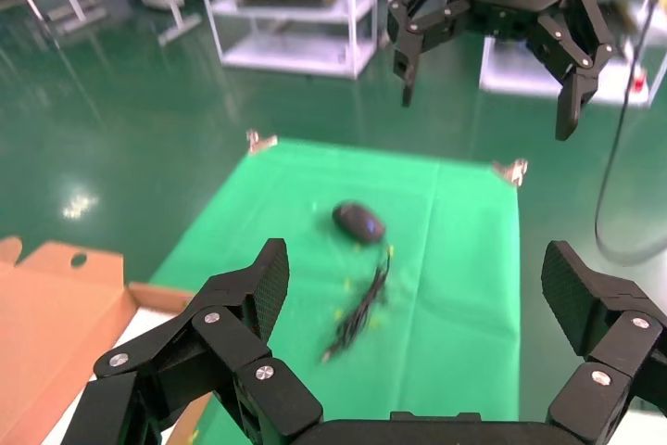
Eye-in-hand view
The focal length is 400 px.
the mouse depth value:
645 mm.
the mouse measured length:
90 mm.
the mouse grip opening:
52 mm.
